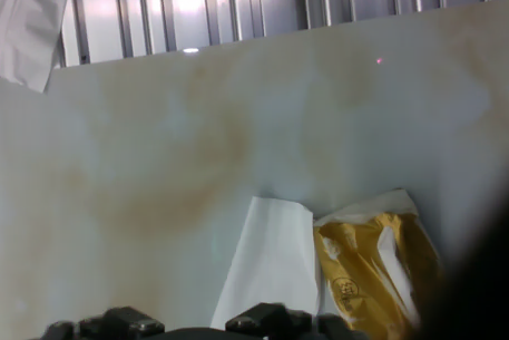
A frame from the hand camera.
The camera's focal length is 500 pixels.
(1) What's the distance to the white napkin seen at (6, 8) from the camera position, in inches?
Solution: Around 17.6 in.
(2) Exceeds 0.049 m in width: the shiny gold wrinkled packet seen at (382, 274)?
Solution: Yes.
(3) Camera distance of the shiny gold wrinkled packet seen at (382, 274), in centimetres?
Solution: Around 39.4 cm.
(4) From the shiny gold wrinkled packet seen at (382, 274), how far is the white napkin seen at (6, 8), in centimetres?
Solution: Around 39.0 cm.
